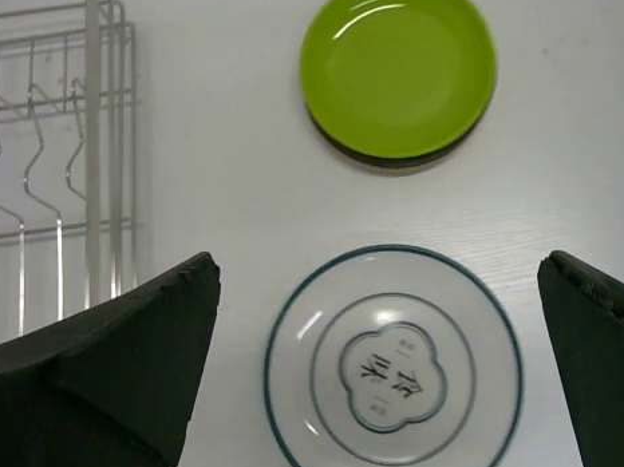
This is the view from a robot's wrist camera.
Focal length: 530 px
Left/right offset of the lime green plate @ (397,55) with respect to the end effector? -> 0.019 m right
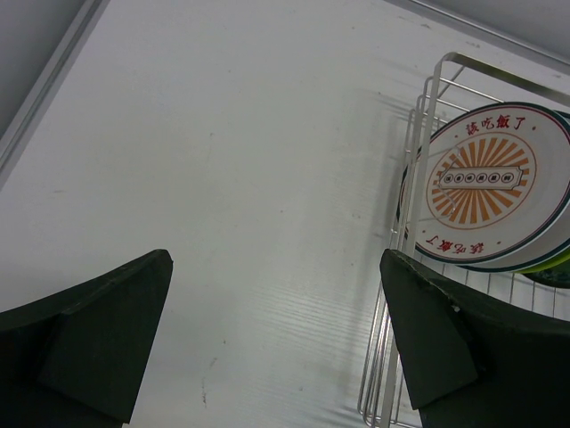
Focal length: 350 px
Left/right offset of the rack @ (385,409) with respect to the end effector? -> 0.090 m right
